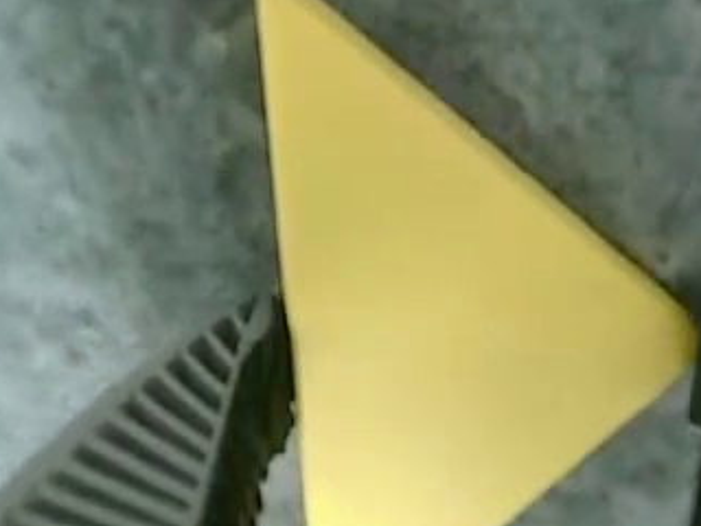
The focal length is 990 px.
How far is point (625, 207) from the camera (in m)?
0.112
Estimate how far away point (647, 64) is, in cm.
10.4
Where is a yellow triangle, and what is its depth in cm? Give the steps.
Location: (476, 336)
Opposite edges: (290, 315), (650, 280)
Apparent span = sqrt((650 - 290)^2 + (315 - 280)^2) = 362 px
Actual span: about 4.1 cm
Depth = focal length * actual span / apparent span = 990 * 4.1 / 362 = 11.2 cm
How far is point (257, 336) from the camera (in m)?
0.108
